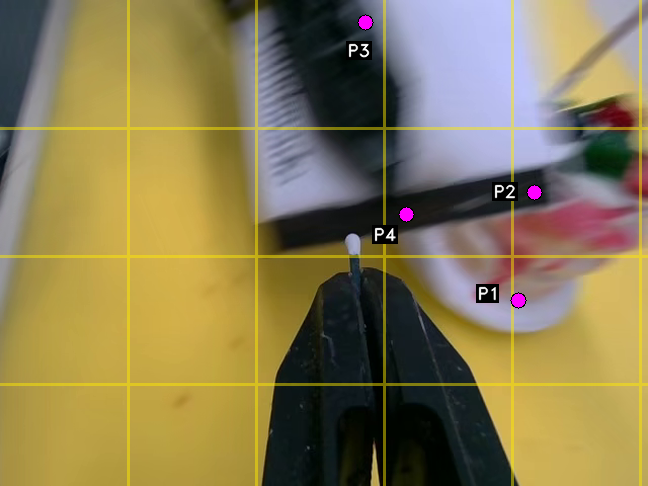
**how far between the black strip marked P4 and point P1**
12.0 cm

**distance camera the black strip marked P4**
10.8 cm

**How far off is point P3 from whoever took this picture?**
10.6 cm

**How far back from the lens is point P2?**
10.5 cm

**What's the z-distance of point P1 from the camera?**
19.4 cm

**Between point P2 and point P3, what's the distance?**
6.5 cm

